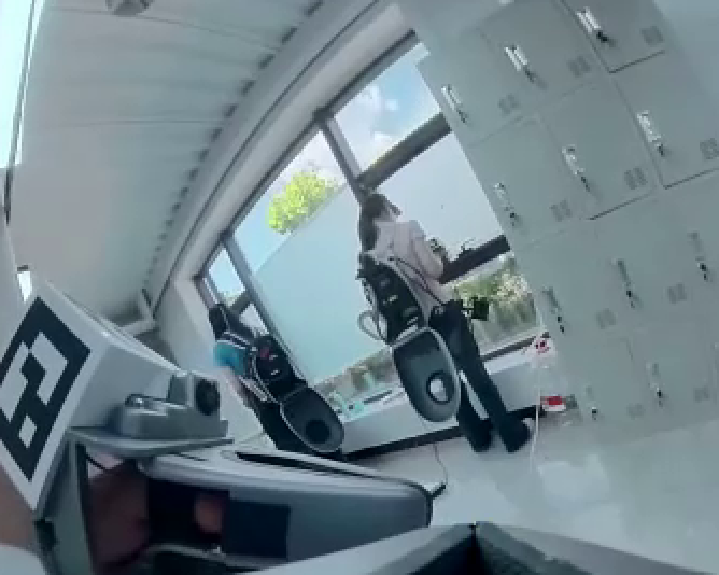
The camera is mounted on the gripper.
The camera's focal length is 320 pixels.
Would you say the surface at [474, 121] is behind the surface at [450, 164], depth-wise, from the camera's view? No
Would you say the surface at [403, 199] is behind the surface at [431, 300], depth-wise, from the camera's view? Yes
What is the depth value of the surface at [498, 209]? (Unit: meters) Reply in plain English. Seen from the camera, the surface at [498, 209] lies at a depth of 1.2 m.
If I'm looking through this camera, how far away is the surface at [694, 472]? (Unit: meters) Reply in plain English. The distance between the lens and the surface at [694, 472] is 0.6 m.
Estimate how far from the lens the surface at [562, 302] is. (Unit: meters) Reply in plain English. In camera coordinates, the surface at [562, 302] has a depth of 1.1 m.
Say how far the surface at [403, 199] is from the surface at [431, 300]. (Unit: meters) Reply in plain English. Straight-line distance, the surface at [403, 199] to the surface at [431, 300]: 1.0 m.
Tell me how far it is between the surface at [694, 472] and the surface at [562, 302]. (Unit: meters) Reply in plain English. The straight-line distance between the surface at [694, 472] and the surface at [562, 302] is 0.8 m.
